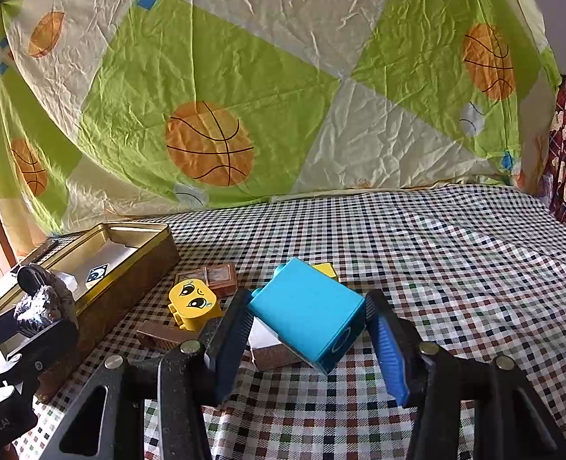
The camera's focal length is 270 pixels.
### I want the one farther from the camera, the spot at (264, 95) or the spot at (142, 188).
The spot at (142, 188)

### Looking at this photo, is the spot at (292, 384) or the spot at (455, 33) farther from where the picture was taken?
The spot at (455, 33)

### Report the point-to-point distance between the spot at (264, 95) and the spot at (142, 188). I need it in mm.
301mm

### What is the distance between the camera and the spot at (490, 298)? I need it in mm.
194mm

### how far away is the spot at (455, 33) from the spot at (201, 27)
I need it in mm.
449mm

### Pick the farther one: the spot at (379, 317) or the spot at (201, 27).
The spot at (201, 27)

